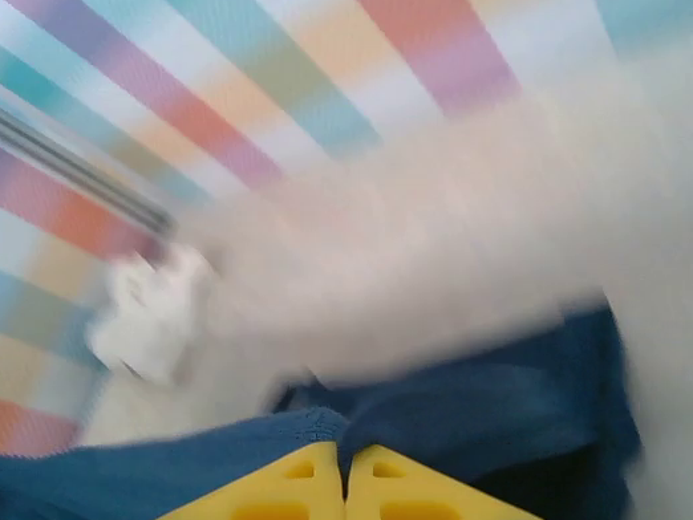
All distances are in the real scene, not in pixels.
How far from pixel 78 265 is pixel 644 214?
817mm

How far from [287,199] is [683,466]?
52.8cm

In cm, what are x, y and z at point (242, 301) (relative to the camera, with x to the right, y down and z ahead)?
(-13.1, 5.3, 65.1)

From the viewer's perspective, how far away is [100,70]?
0.656m

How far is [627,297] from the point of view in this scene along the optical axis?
351mm

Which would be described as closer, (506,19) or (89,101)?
(506,19)

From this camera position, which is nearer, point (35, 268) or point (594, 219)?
point (594, 219)

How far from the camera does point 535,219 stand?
1.408ft

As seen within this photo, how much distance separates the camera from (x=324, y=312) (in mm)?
541

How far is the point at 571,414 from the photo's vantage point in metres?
0.317

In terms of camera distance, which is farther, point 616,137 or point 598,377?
point 616,137

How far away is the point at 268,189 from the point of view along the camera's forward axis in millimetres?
747

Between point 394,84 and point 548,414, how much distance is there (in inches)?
15.12

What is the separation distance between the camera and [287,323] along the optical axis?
0.573 m

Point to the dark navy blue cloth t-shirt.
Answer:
(475, 406)

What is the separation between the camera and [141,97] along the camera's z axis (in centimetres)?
68.3

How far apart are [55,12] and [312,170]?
34.4 centimetres

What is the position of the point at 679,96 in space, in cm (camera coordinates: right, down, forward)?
(25.1, -12.4, 40.0)
